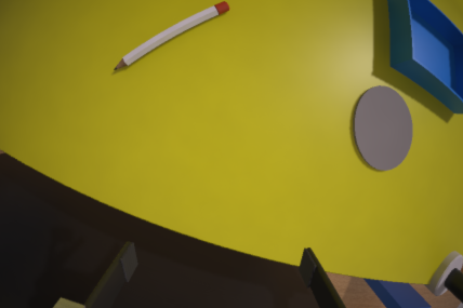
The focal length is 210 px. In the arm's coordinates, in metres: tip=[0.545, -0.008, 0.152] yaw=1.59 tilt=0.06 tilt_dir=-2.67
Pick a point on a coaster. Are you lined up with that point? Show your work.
Coaster: at (382, 128)
Going straight down, the gripper lands at: (222, 214)
Gap right in the picture: about 0.156 m
Gap up in the picture: about 0.093 m
Picture right, in the arm's axes = (cos(yaw), sin(yaw)) = (cos(1.59), sin(1.59)) = (-0.019, 1.000)
Picture up, in the arm's axes = (-sin(yaw), cos(yaw)) = (-1.000, -0.019)
Move = gap right * picture right + gap up * picture up = 0.156 * (-0.019, 1.000) + 0.093 * (-1.000, -0.019) = (-0.096, 0.154) m
New position = tip + move = (0.545, -0.008) + (-0.096, 0.154) = (0.449, 0.146) m
Distance to move = sqrt((-0.096)^2 + 0.154^2) = 0.181 m
Lined up (within 0.02 m)? 0.181 >= 0.02, so no
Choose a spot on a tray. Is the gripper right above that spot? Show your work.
Tray: at (415, 68)
Going straight down, the gripper lands at: (222, 214)
Gap right in the picture: about 0.189 m
Gap up in the picture: about 0.160 m
Picture right, in the arm's axes = (cos(yaw), sin(yaw)) = (cos(1.59), sin(1.59)) = (-0.019, 1.000)
Picture up, in the arm's axes = (-sin(yaw), cos(yaw)) = (-1.000, -0.019)
Move = gap right * picture right + gap up * picture up = 0.189 * (-0.019, 1.000) + 0.160 * (-1.000, -0.019) = (-0.164, 0.186) m
New position = tip + move = (0.545, -0.008) + (-0.164, 0.186) = (0.381, 0.178) m
Distance to move = sqrt((-0.164)^2 + 0.186^2) = 0.248 m
Lined up (within 0.02 m)? 0.248 >= 0.02, so no
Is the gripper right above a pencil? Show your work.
Pencil: at (173, 32)
Going straight down, the gripper lands at: (222, 214)
Gap right in the picture: about -0.048 m
Gap up in the picture: about 0.163 m
Picture right, in the arm's axes = (cos(yaw), sin(yaw)) = (cos(1.59), sin(1.59)) = (-0.019, 1.000)
Picture up, in the arm's axes = (-sin(yaw), cos(yaw)) = (-1.000, -0.019)
Move = gap right * picture right + gap up * picture up = -0.048 * (-0.019, 1.000) + 0.163 * (-1.000, -0.019) = (-0.162, -0.051) m
New position = tip + move = (0.545, -0.008) + (-0.162, -0.051) = (0.383, -0.059) m
Distance to move = sqrt((-0.162)^2 + (-0.051)^2) = 0.170 m
Lined up (within 0.02 m)? 0.170 >= 0.02, so no
